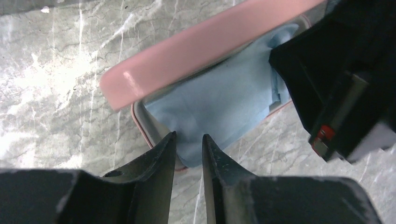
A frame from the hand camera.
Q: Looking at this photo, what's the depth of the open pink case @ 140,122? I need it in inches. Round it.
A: ~6 inches
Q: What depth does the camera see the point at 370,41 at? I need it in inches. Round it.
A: ~3 inches
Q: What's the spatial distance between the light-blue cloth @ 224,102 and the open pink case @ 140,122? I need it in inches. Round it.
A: ~3 inches
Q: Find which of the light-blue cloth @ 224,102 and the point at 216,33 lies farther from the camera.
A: the light-blue cloth @ 224,102
